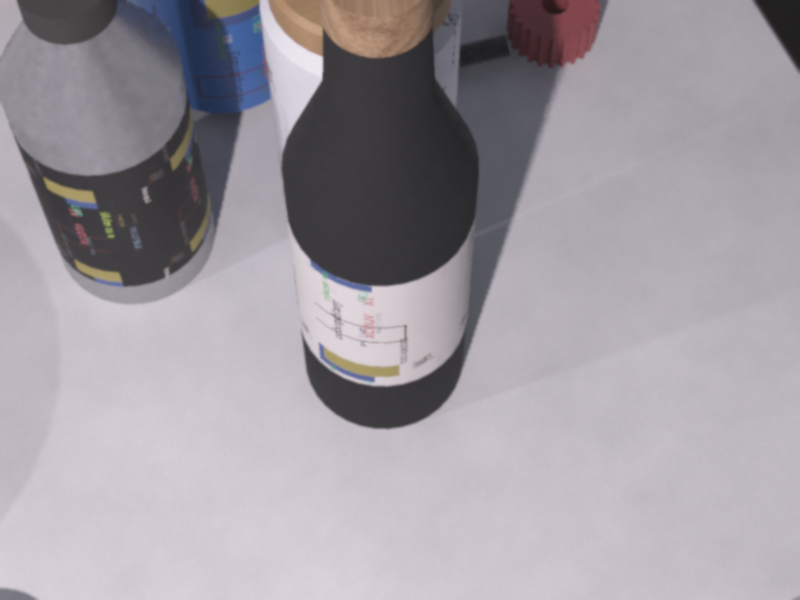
Q: Of the two, the bottle at (109, 145) and the gear at (552, 29), which one is farther back?
A: gear
Q: checking depth order, the spot at (463, 219) or the spot at (235, 60) nearer the camera?
A: spot at (463, 219)
Q: How far does the spot at (19, 78) lie from the point of view of this shot (centimeters)?
A: 52.0
Q: How far away does the spot at (572, 389) sit from the point where this was shot (centimeters)?
A: 60.8
Q: Depth to the spot at (439, 376), please. Measure in centimeters.
A: 57.7
Q: What distance is the spot at (268, 425) from the camera at (centimeters)?
A: 60.1
Q: From where this photo was taken, how far away is the spot at (585, 39) (centimeters)?
A: 66.3
